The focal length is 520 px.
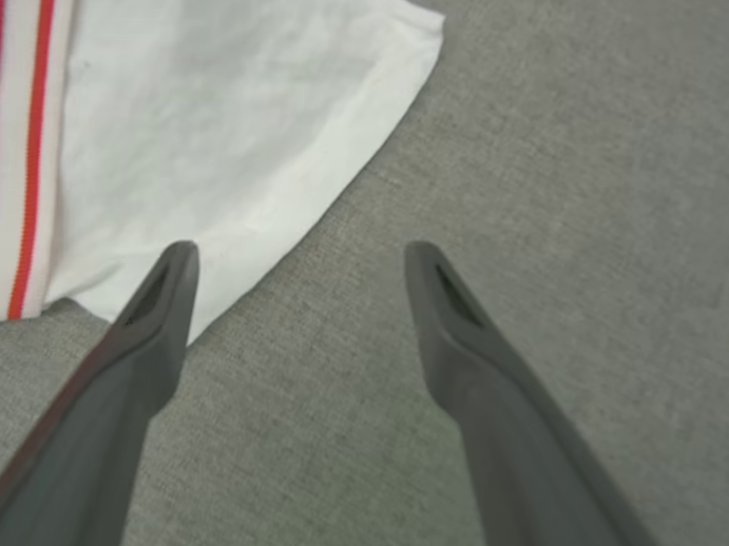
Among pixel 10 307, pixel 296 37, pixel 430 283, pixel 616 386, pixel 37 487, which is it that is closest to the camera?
pixel 37 487

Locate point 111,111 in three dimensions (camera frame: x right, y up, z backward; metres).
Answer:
(-0.066, 0.042, -0.123)

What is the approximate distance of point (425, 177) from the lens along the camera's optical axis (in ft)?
0.549

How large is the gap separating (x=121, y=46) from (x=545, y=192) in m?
0.136

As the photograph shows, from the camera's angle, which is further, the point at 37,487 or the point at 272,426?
the point at 272,426

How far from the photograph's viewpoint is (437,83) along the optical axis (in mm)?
173

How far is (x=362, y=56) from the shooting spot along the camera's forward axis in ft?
0.529

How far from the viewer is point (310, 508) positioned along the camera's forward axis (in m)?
0.151

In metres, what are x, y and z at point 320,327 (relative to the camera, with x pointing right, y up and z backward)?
(-0.013, -0.016, -0.155)

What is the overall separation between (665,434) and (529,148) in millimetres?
99

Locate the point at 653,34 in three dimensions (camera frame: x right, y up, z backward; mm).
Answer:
(108, 89, -197)

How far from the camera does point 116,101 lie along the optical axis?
123 mm

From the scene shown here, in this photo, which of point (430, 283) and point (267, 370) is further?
point (267, 370)

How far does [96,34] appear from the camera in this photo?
0.383 feet

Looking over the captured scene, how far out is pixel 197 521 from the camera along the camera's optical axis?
0.145 metres

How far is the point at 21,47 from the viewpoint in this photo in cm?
11.1

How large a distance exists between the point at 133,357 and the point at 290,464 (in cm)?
8.5

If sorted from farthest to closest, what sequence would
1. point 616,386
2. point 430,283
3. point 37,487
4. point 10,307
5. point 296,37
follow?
point 616,386 > point 296,37 > point 10,307 > point 430,283 > point 37,487

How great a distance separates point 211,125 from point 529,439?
0.112 meters

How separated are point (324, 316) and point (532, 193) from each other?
7.9cm

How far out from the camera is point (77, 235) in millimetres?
131

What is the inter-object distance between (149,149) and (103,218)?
2.3 centimetres

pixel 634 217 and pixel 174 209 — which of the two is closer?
pixel 174 209
